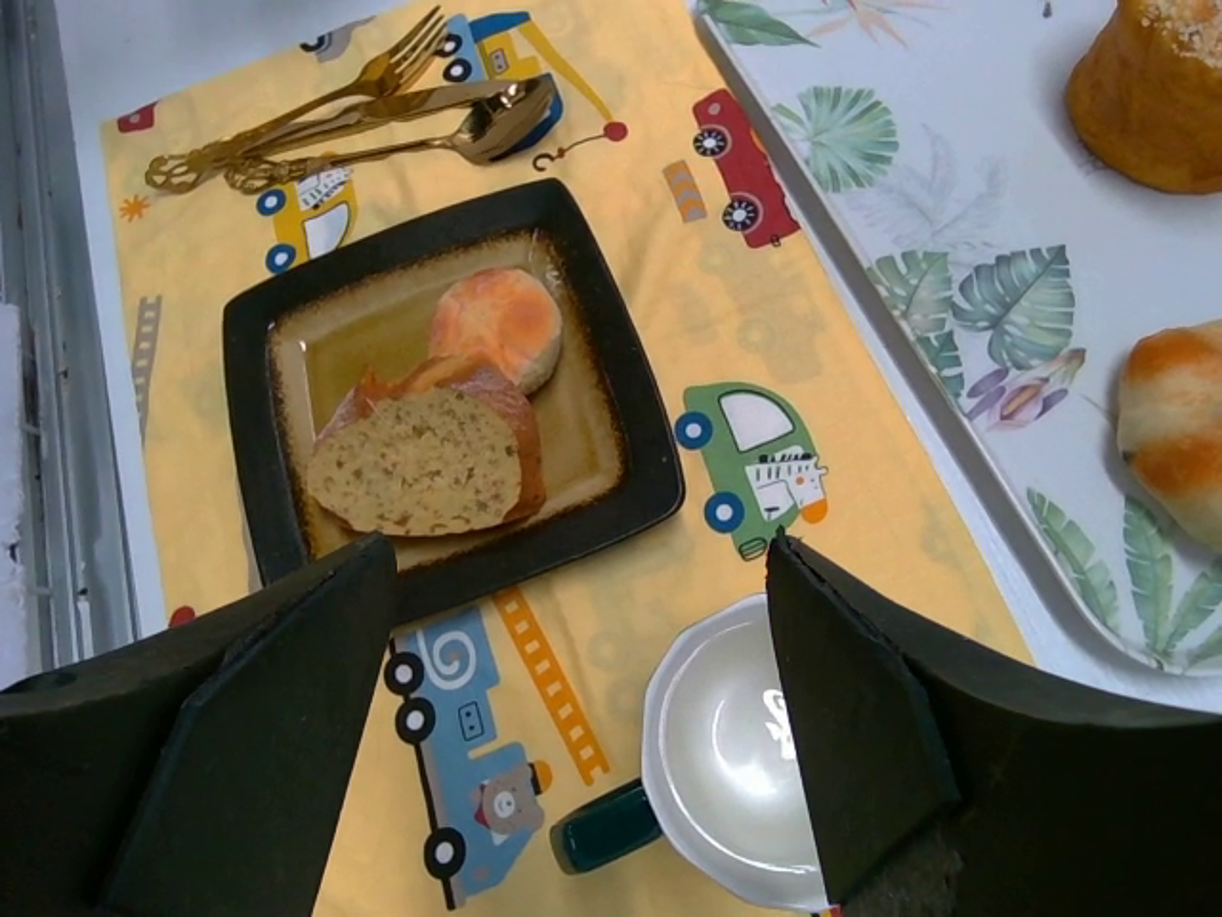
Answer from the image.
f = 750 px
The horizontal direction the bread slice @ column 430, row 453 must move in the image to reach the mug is right.
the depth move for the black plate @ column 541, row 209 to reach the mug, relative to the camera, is closer
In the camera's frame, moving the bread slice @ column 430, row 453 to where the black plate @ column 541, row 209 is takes 4 cm right, 13 cm up and 6 cm forward.
